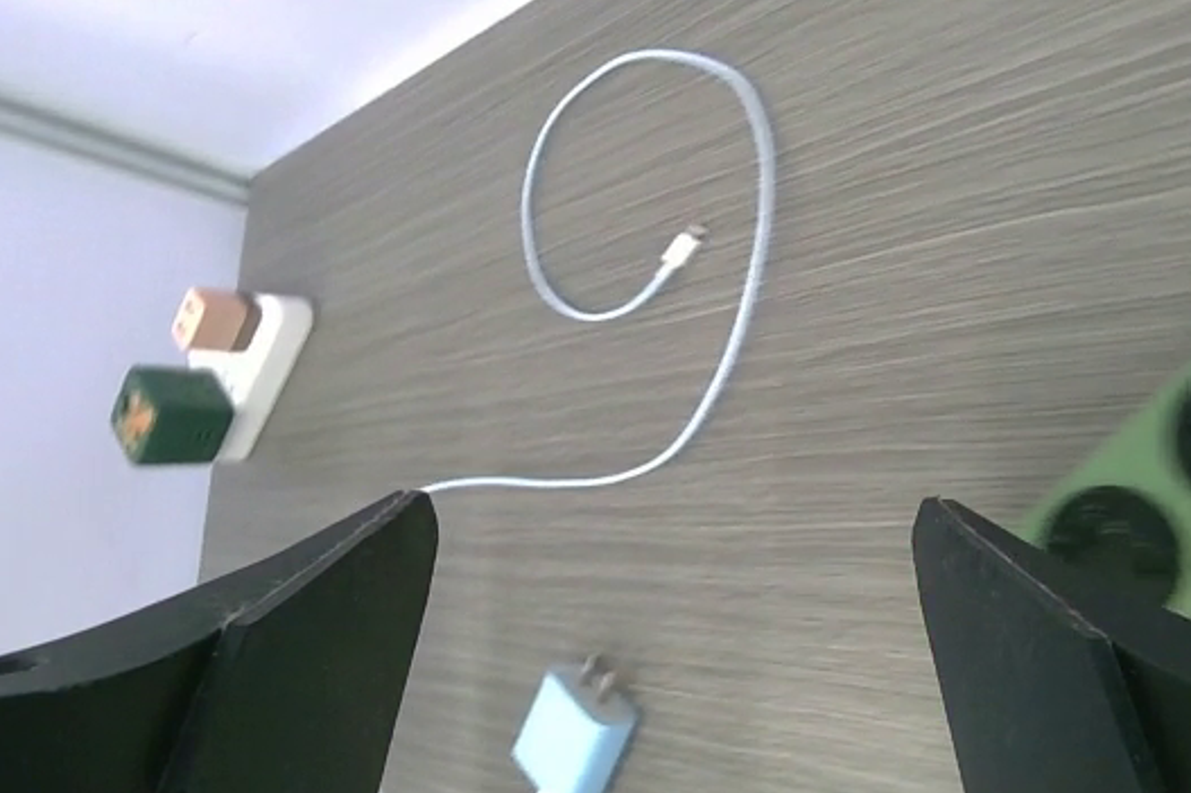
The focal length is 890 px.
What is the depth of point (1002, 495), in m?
0.277
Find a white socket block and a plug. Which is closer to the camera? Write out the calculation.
White socket block: at (254, 373), depth ≈ 64.6 cm
Plug: at (575, 735), depth ≈ 35.5 cm
Comparison: 35.5 < 64.6
Closer: plug
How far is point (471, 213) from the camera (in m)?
0.523
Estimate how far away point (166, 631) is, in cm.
8.5
